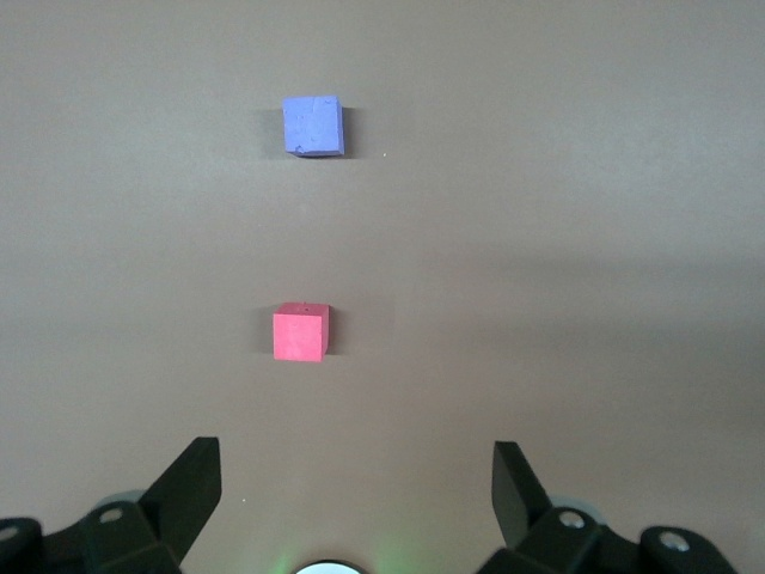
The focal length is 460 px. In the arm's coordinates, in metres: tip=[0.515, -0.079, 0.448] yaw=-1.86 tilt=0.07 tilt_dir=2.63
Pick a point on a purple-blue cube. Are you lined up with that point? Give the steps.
Purple-blue cube: at (313, 126)
Where the gripper would land: (384, 285)
Error right in the picture ≈ -0.074 m
Error up in the picture ≈ 0.191 m
Picture right, in the arm's axes = (cos(yaw), sin(yaw)) = (cos(-1.86), sin(-1.86)) = (-0.285, -0.958)
Picture up, in the arm's axes = (-sin(yaw), cos(yaw)) = (0.958, -0.285)
Move = error right * picture right + error up * picture up = -0.074 * (-0.285, -0.958) + 0.191 * (0.958, -0.285) = (0.204, 0.016) m
New position = tip + move = (0.515, -0.079) + (0.204, 0.016) = (0.719, -0.063) m
Length of the move = sqrt(0.204^2 + 0.016^2) = 0.205 m
Lined up (within 0.02 m)? 0.205 >= 0.02, so no
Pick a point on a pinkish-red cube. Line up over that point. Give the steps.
Pinkish-red cube: at (300, 331)
Where the gripper would land: (384, 285)
Error right in the picture ≈ -0.103 m
Error up in the picture ≈ -0.048 m
Picture right, in the arm's axes = (cos(yaw), sin(yaw)) = (cos(-1.86), sin(-1.86)) = (-0.285, -0.958)
Picture up, in the arm's axes = (-sin(yaw), cos(yaw)) = (0.958, -0.285)
Move = error right * picture right + error up * picture up = -0.103 * (-0.285, -0.958) + (-0.048) * (0.958, -0.285) = (-0.017, 0.112) m
New position = tip + move = (0.515, -0.079) + (-0.017, 0.112) = (0.498, 0.033) m
Length of the move = sqrt((-0.017)^2 + 0.112^2) = 0.113 m
Lined up before moving (within 0.02 m)? 0.113 >= 0.02, so no
